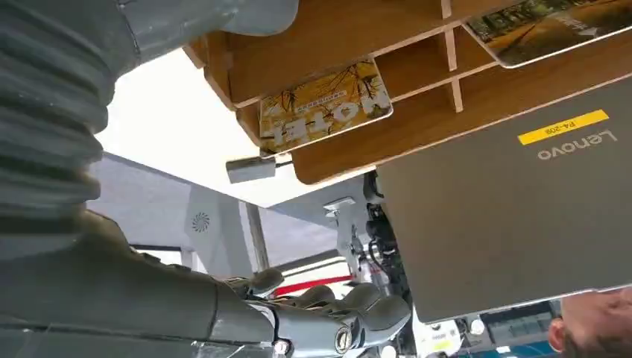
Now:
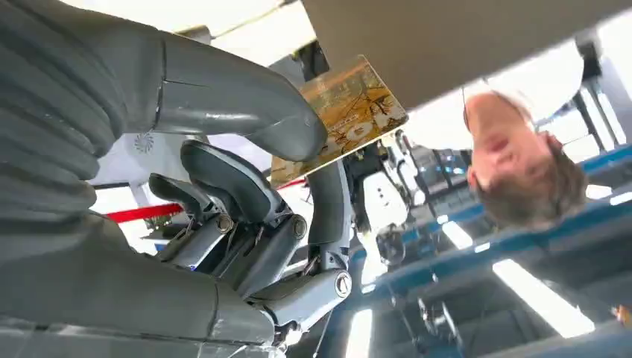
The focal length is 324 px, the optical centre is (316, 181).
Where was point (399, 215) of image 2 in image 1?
[453, 344]
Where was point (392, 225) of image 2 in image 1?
[442, 353]
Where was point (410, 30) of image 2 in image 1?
[491, 206]
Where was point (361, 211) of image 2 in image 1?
[408, 332]
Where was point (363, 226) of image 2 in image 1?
[407, 348]
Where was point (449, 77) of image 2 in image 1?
[541, 277]
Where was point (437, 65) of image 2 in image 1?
[526, 257]
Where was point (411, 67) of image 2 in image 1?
[491, 251]
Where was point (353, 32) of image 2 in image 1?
[424, 194]
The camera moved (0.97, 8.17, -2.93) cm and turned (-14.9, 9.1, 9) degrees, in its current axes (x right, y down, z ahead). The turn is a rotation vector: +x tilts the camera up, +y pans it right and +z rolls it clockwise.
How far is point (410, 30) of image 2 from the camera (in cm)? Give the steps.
Match in image 1: (491, 206)
Lens distortion: small
Without the rotation = (491, 206) rotated by (14.9, -9.1, -9) degrees = (428, 100)
Shift in y = 100 − 30 = 70 px
Pixels from centre = 100 − 181 = -81 px
Depth = (focal length × move down − pixels from centre × move ahead) ÷ shift = (324 × 8.17 − (-81) × (-2.93)) ÷ 70 = (2647.08 − 237.33) ÷ 70 = 2409.75 ÷ 70 = 34.4 cm
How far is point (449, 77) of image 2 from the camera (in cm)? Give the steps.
Match in image 1: (541, 277)
Lens distortion: small
Without the rotation = (541, 277) rotated by (14.9, -9.1, -9) degrees = (471, 158)
Shift in y = 158 − 77 = 81 px
Pixels from centre = 158 − 181 = -23 px
Depth = (focal length × move down − pixels from centre × move ahead) ÷ shift = (324 × 8.17 − (-23) × (-2.93)) ÷ 81 = (2647.08 − 67.39) ÷ 81 = 2579.69 ÷ 81 = 31.8 cm
